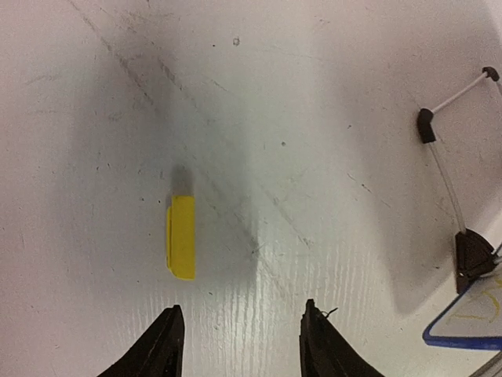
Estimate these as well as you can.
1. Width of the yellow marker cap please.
0.015 m
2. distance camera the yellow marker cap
0.131 m
